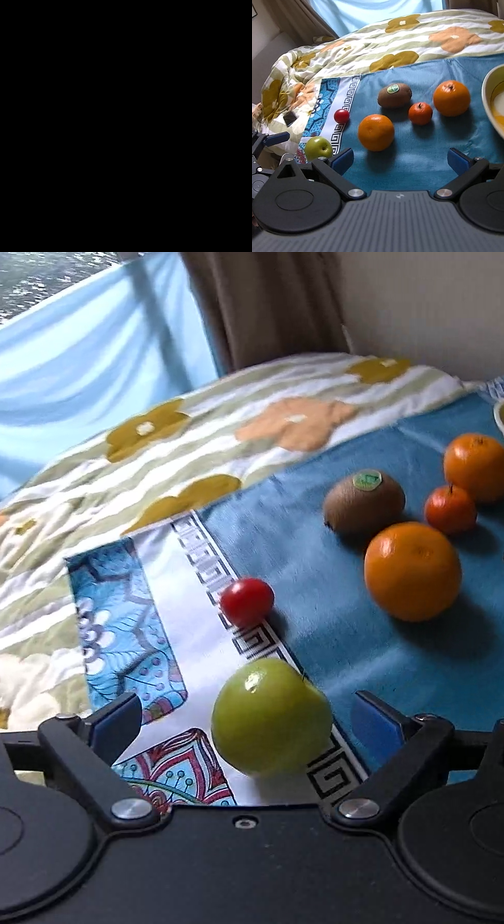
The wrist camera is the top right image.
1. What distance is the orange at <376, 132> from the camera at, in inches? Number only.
8.6
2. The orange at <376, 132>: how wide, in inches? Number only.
2.3
